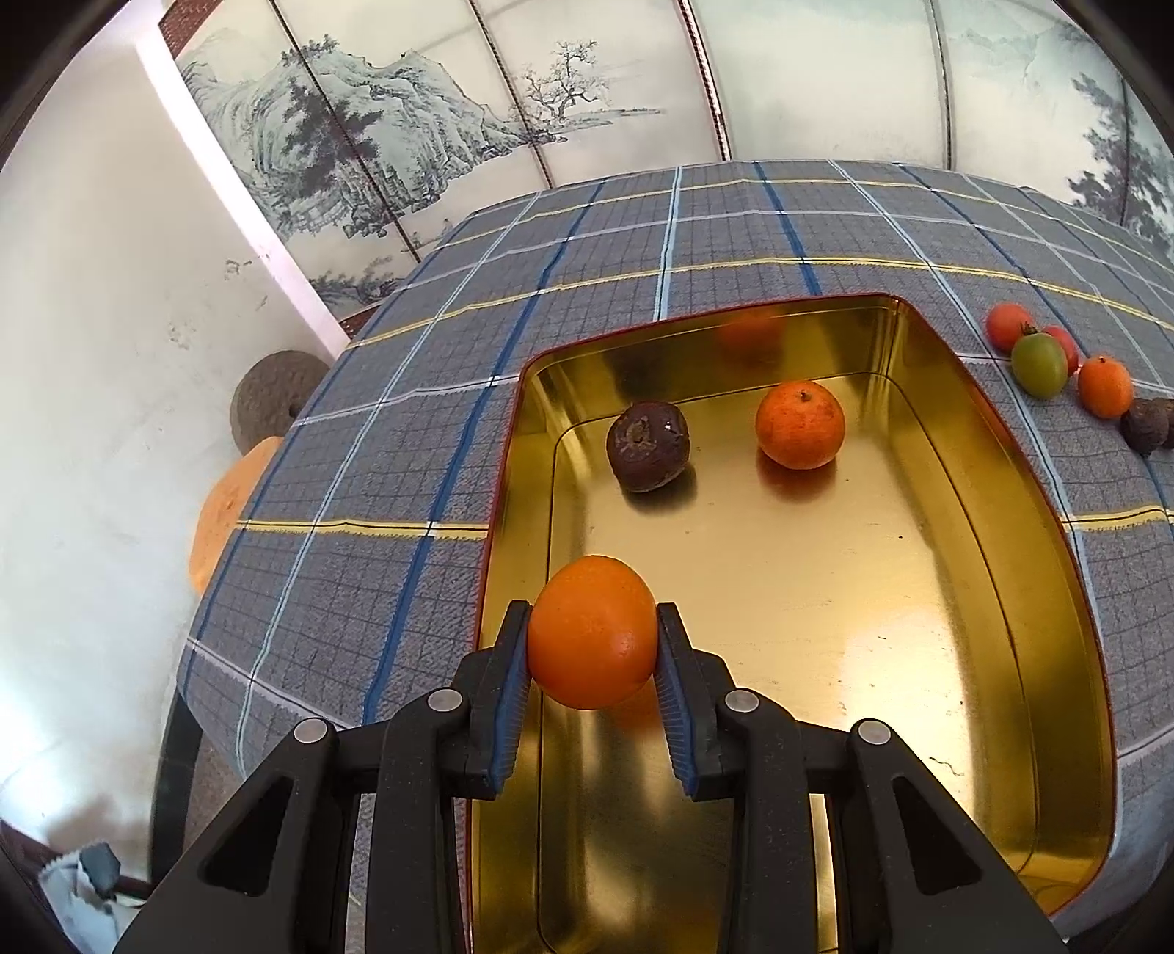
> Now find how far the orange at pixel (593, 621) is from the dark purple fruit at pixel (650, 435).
Approx. 98 millimeters.
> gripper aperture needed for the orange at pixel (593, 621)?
Approx. 30 millimeters.
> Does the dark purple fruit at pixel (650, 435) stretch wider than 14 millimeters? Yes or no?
Yes.
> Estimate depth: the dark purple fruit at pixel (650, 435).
Approx. 178 millimeters.
